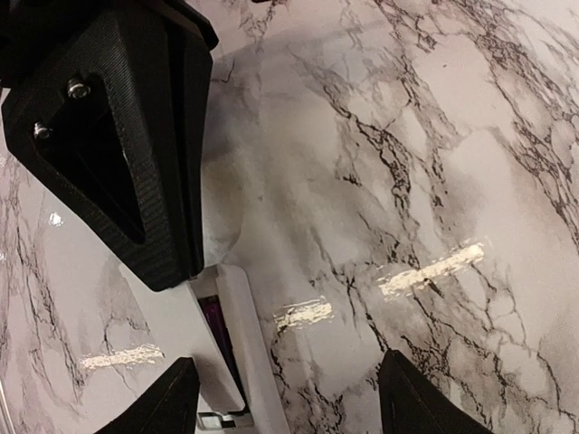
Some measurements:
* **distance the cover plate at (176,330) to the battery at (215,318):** 1.6cm.
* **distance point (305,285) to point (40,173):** 10.5cm.
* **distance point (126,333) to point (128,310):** 1.2cm.
